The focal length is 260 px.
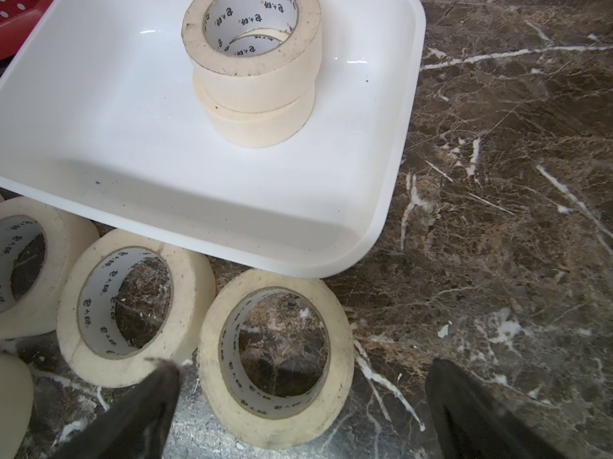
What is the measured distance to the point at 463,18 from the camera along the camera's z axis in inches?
11.34

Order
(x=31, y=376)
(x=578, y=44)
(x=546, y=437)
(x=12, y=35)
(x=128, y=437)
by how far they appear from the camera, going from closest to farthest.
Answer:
1. (x=128, y=437)
2. (x=546, y=437)
3. (x=31, y=376)
4. (x=578, y=44)
5. (x=12, y=35)

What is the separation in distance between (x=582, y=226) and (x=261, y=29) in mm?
337

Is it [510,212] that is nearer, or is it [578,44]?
[510,212]

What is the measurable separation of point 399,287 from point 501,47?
26.6cm

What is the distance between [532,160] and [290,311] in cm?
25.5

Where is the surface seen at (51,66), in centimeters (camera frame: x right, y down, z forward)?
(-25.2, -15.1, 25.3)

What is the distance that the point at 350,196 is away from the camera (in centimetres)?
24.3

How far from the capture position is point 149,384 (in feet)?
0.258

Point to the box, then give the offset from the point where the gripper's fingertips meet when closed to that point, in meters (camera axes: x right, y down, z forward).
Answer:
[99,119], offset (-0.238, -0.168, 0.198)

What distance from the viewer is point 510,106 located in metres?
0.254

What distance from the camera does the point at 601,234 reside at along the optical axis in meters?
0.215

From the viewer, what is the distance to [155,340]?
0.193m

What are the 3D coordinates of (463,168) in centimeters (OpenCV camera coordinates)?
(14.7, -5.3, 24.2)

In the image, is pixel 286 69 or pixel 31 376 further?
pixel 31 376

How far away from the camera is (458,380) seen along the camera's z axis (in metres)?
0.081

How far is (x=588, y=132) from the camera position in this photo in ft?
0.784

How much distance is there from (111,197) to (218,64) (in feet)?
0.569
